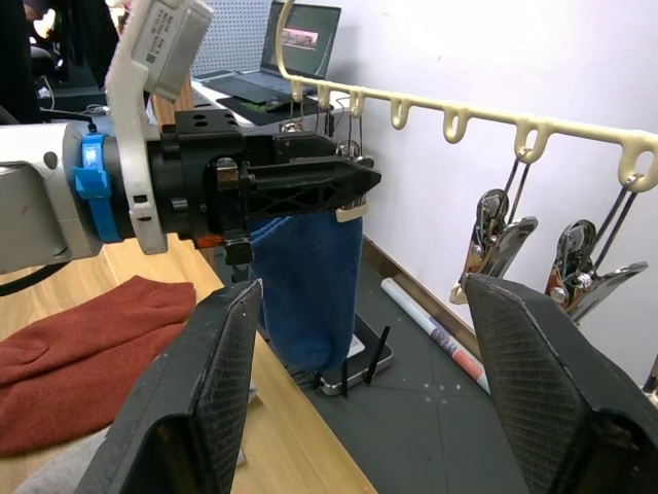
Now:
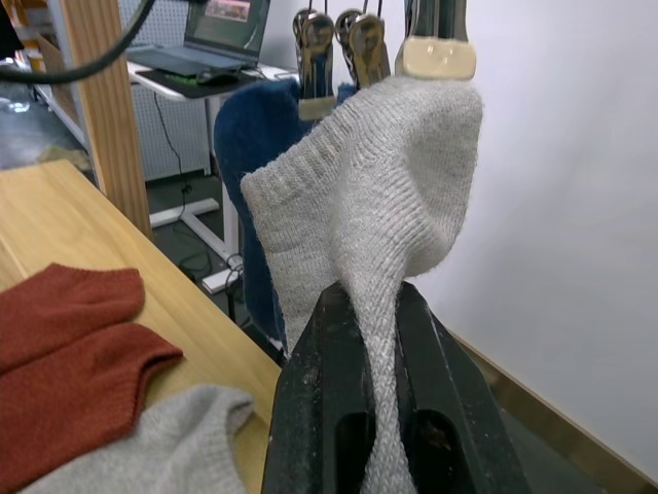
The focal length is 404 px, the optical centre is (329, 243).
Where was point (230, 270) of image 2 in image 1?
hidden
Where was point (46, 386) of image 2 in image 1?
[124, 363]
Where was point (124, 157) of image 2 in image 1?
hidden
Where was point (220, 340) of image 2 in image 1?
hidden
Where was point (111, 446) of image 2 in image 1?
hidden
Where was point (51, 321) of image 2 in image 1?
[131, 318]
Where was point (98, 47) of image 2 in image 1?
[175, 112]
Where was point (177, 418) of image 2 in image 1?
hidden
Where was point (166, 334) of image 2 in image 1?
hidden
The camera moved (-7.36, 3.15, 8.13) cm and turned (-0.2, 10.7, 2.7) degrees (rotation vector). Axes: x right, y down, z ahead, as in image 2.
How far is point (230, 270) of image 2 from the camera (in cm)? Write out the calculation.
Same point in image 1: hidden, so can't triangulate
Depth ~ 125.0 cm
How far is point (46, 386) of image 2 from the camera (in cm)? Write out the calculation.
Same point in image 1: (124, 363)
Lens distortion: small
Without the rotation = (124, 363) rotated by (0.2, -10.7, -2.7) degrees = (25, 389)
Shift in x = 25 - 46 = -21 px
Pixels from centre = 25 - 329 = -304 px
Depth = (focal length * move right - pixels from centre * move ahead) / shift = (404 * (-7.36) - (-304) * 8.13) / (-21) = (-2973.44 - (-2471.52)) / (-21) = -501.92 / (-21) = 23.9 cm
